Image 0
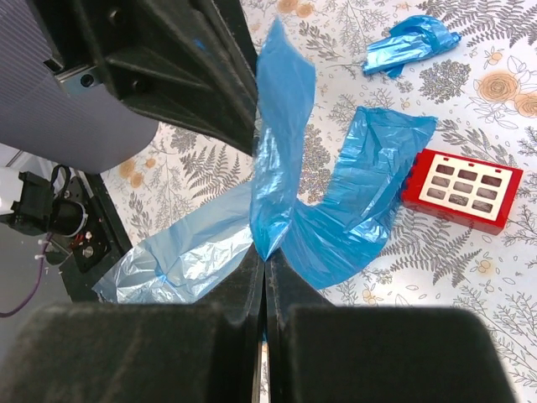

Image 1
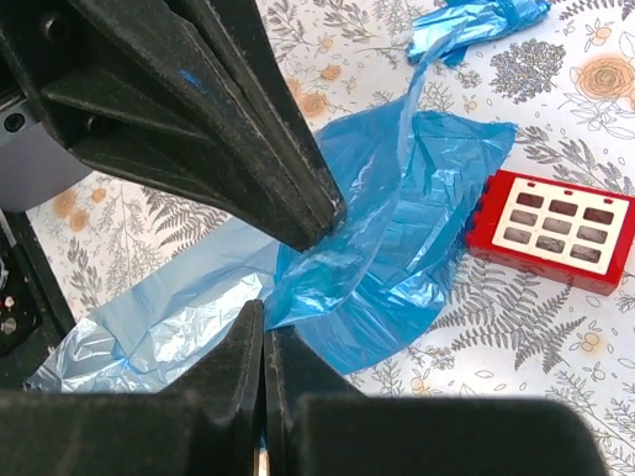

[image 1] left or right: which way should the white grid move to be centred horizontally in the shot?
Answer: Left.
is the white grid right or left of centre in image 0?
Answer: Right.
